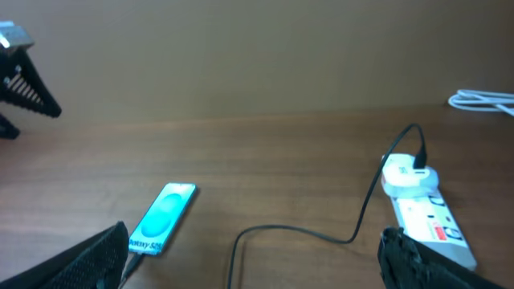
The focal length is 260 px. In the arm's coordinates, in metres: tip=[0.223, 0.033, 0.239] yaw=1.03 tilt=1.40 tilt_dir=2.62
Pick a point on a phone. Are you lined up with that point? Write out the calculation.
Phone: pixel (150, 235)
Spot straight below the gripper: below the picture
Offset right in the picture ≈ -0.200 m
Offset up in the picture ≈ 0.197 m
Picture right, in the arm's axes = (cos(yaw), sin(yaw)) = (cos(1.03), sin(1.03)) = (0.515, 0.857)
Picture up, in the arm's axes = (-sin(yaw), cos(yaw)) = (-0.857, 0.515)
Move = offset right * picture right + offset up * picture up = -0.200 * (0.515, 0.857) + 0.197 * (-0.857, 0.515) = (-0.272, -0.070) m
Target = tip + move = (0.223, 0.033) + (-0.272, -0.070) = (-0.049, -0.037) m
Length of the move = sqrt((-0.272)^2 + (-0.070)^2) = 0.281 m
Lined up (within 0.02 m)? 0.281 >= 0.02, so no
